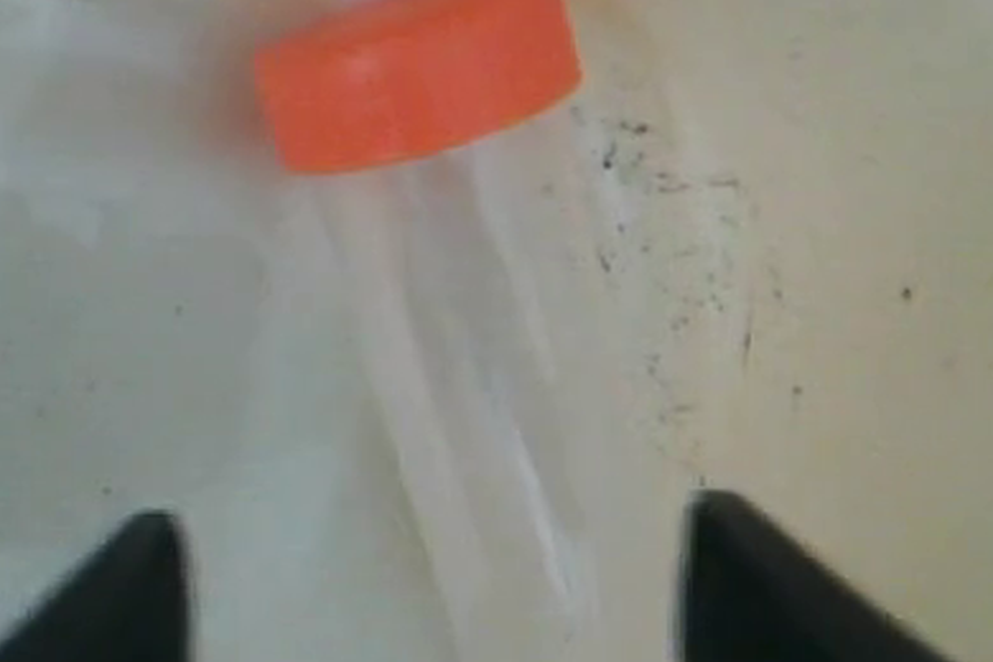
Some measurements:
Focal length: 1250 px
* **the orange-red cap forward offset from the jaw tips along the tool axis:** 2.2 centimetres.
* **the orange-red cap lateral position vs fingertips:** Left 0.2 centimetres.
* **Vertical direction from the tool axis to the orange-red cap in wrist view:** Up.
